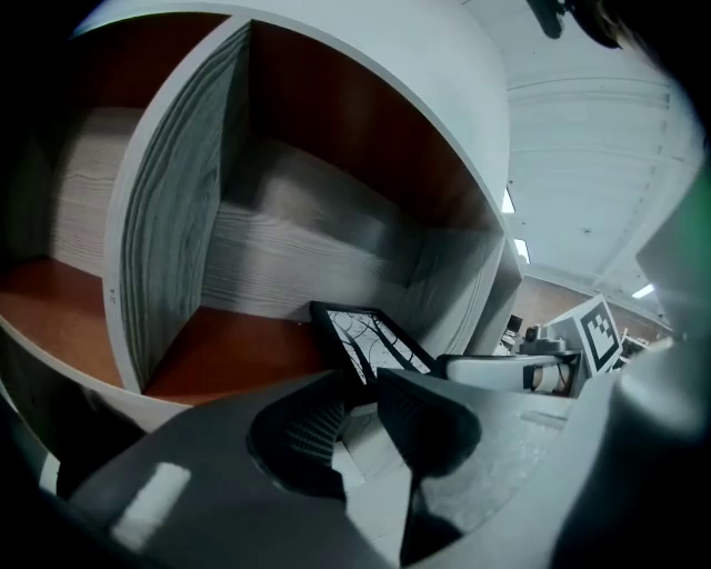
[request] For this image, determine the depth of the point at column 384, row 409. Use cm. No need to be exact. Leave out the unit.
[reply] 9
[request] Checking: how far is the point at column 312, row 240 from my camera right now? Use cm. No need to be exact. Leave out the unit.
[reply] 19
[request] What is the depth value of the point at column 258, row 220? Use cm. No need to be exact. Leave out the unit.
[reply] 16
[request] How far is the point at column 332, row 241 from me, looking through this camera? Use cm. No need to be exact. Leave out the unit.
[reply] 21
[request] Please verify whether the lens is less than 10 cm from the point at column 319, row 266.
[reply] No
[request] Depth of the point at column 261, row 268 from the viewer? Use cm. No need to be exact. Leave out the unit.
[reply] 17
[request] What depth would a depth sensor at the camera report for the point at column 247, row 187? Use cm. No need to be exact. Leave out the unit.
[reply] 14
